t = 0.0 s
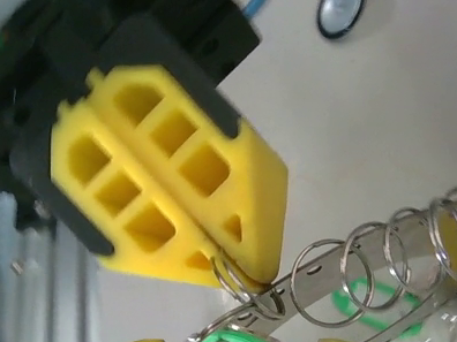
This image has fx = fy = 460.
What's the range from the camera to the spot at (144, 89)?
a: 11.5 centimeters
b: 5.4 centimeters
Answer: a: 11.5 centimeters
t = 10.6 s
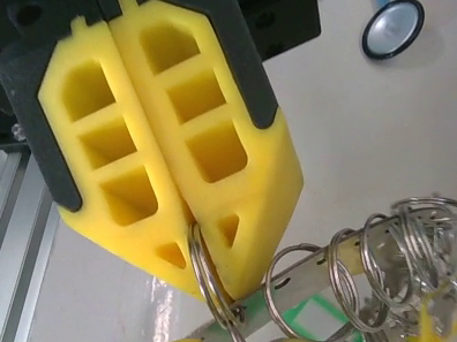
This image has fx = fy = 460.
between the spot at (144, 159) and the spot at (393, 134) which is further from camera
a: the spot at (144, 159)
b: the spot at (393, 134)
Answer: b: the spot at (393, 134)
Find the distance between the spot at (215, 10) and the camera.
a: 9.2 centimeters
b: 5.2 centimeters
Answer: a: 9.2 centimeters
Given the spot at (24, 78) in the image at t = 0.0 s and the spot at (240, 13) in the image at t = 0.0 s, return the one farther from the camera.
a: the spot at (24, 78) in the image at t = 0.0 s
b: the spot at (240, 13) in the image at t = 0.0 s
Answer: b: the spot at (240, 13) in the image at t = 0.0 s
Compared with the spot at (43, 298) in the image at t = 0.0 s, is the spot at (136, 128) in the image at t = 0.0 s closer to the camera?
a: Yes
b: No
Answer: a: Yes
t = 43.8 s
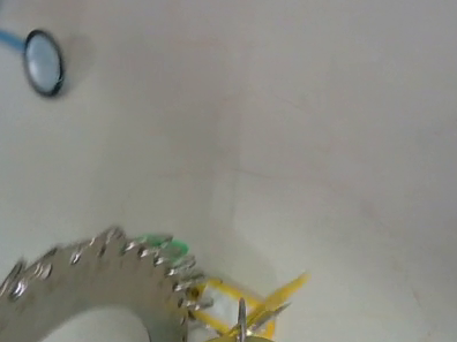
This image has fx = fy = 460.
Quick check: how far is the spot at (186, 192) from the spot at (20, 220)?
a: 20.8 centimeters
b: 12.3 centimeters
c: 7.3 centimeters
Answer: b: 12.3 centimeters
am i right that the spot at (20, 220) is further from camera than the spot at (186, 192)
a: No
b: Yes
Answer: b: Yes
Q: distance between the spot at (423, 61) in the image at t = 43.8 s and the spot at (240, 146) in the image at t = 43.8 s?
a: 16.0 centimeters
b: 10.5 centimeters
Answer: b: 10.5 centimeters
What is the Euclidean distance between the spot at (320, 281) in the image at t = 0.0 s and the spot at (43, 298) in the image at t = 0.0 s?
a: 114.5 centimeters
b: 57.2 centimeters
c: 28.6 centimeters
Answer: c: 28.6 centimeters
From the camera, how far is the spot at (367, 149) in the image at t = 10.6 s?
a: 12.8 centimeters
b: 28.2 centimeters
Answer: b: 28.2 centimeters
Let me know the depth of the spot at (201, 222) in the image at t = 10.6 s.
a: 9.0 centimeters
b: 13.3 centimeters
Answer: a: 9.0 centimeters
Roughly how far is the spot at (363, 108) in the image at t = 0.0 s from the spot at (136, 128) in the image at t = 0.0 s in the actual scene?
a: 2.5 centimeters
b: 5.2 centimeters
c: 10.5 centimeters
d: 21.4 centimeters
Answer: d: 21.4 centimeters
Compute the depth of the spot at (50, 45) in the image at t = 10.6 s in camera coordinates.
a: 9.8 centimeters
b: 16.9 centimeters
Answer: a: 9.8 centimeters
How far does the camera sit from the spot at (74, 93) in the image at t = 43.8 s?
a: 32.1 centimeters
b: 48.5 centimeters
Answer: a: 32.1 centimeters
